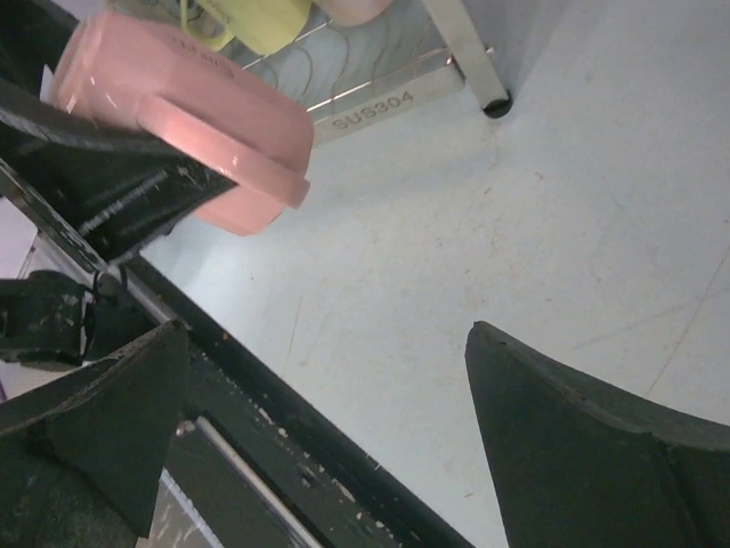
What's the distance to the spot at pixel (354, 259) from the camera position in centimeters? The spot at pixel (354, 259) is at a depth of 42.3 cm.
What is the true 3D distance from the spot at pixel (354, 259) to the spot at pixel (124, 195) in centimeters? Measured point to point, the spot at pixel (354, 259) and the spot at pixel (124, 195) are 23.9 cm apart.
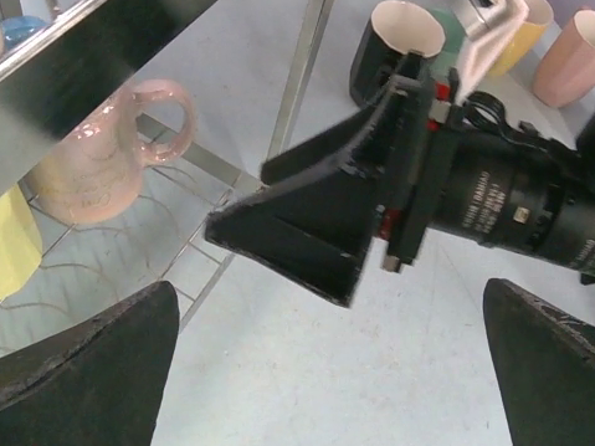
What's the distance to the spot at pixel (124, 360) from the camera position in centimeters? The spot at pixel (124, 360) is at a depth of 11.5 cm.
What is the true 3D distance from the spot at pixel (588, 427) to the spot at pixel (158, 209) in centimeters? Measured point to point, the spot at pixel (588, 427) and the spot at pixel (158, 209) are 46.0 cm apart.
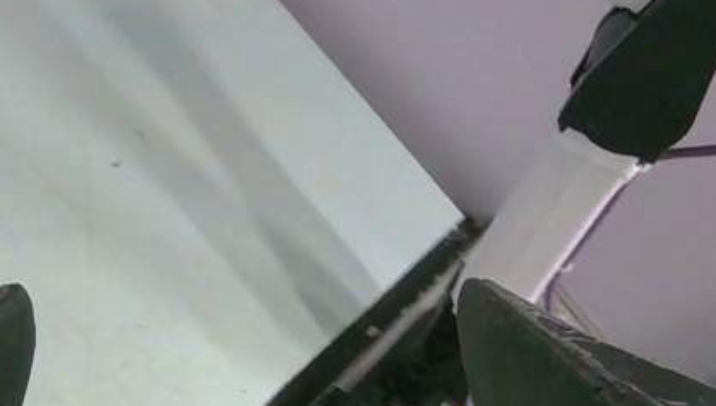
What's the distance to the spot at pixel (151, 381) from the camera position in centimeters? The spot at pixel (151, 381) is at a depth of 56.8 cm.
What is the true 3D distance from the spot at pixel (172, 23) to the spot at pixel (468, 201) in centimeters? Measured point to point, the spot at pixel (172, 23) and the spot at pixel (468, 201) are 43.6 cm apart.
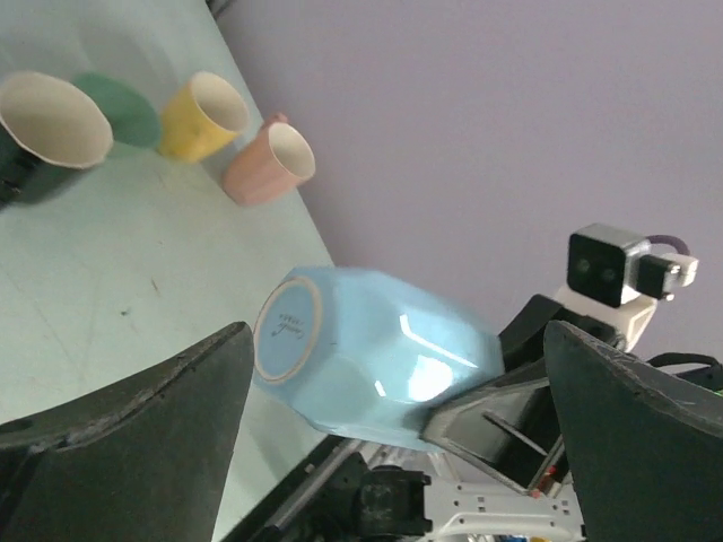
What's the distance to the spot at pixel (471, 403) from the camera position in centimeters? The spot at pixel (471, 403) is at a depth of 22.0 cm.
What is the true 3D distance from the spot at pixel (599, 233) to the spot at pixel (471, 403) in centimeters? Measured point to point, the spot at pixel (599, 233) and the spot at pixel (471, 403) are 14.1 cm apart.
